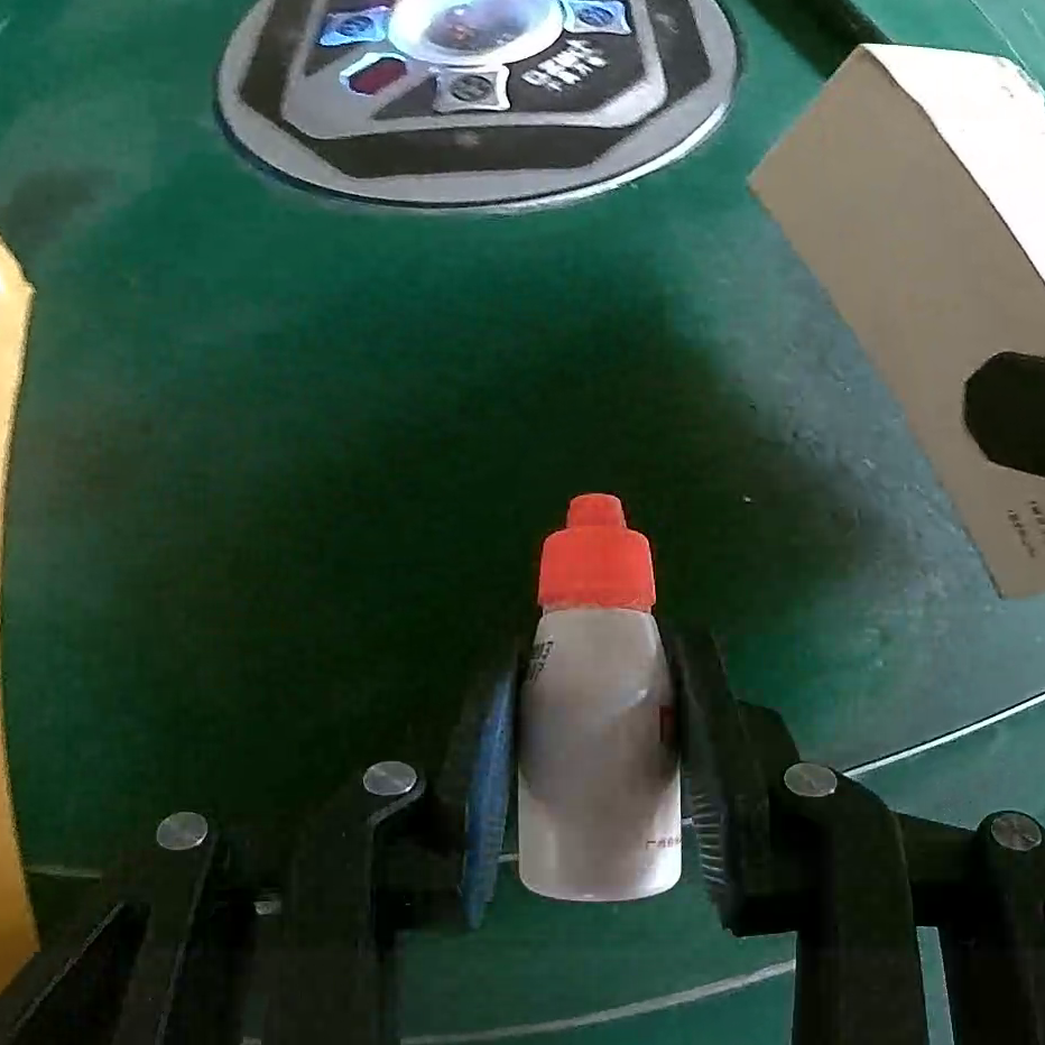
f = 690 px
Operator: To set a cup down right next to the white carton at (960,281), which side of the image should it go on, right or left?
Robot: Right.
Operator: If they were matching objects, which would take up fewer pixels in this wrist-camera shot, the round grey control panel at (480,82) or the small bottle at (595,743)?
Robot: The round grey control panel.
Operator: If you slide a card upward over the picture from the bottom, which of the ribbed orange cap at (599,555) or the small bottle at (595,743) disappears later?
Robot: The ribbed orange cap.
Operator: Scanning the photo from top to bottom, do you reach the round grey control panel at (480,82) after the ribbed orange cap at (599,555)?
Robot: No.
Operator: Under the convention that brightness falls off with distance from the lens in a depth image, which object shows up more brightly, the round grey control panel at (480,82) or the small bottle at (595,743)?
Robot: The small bottle.
